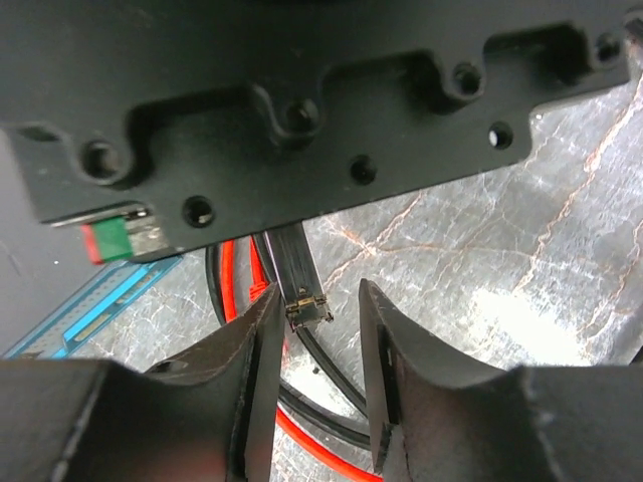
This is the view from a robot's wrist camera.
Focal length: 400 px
distance from camera to the spot at (391, 255)	205 mm
viewer distance to the spot at (358, 267)	208 mm
foreground pick, the spot at (220, 348) vs the spot at (534, 348)	the spot at (220, 348)
farther from viewpoint the spot at (420, 220) vs the spot at (227, 434)	the spot at (420, 220)
depth of the spot at (442, 222)	202 mm
